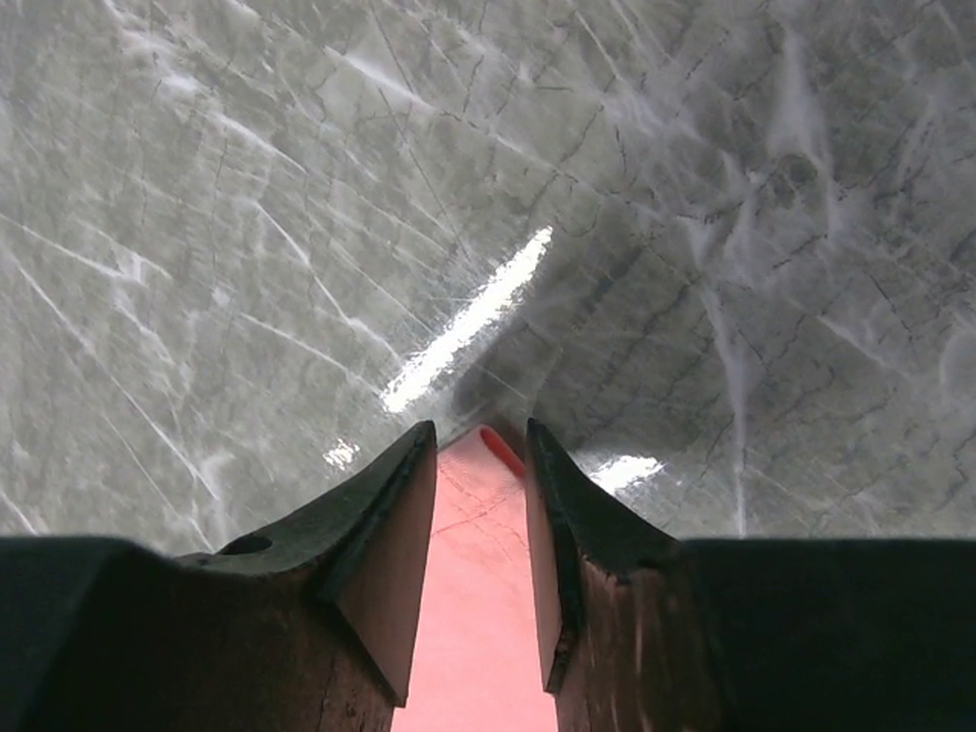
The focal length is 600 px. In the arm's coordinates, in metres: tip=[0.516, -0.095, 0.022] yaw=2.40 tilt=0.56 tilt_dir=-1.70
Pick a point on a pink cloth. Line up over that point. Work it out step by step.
Pink cloth: at (476, 679)
Going straight down, the gripper lands at: (487, 426)
Gap right in the image ≈ -0.007 m
Gap up in the image ≈ -0.101 m
Image right, in the arm's axes = (cos(yaw), sin(yaw)) = (cos(2.40), sin(2.40)) = (-0.737, 0.675)
Image up, in the arm's axes = (-sin(yaw), cos(yaw)) = (-0.675, -0.737)
Move = gap right · image right + gap up · image up = -0.007 · (-0.737, 0.675) + (-0.101) · (-0.675, -0.737) = (0.073, 0.070) m
Target = tip + move = (0.516, -0.095) + (0.073, 0.070) = (0.589, -0.025) m
Distance to move = √(0.073² + 0.070²) = 0.101 m
Already lined up (within 0.02 m)? 0.101 ≥ 0.02, so no
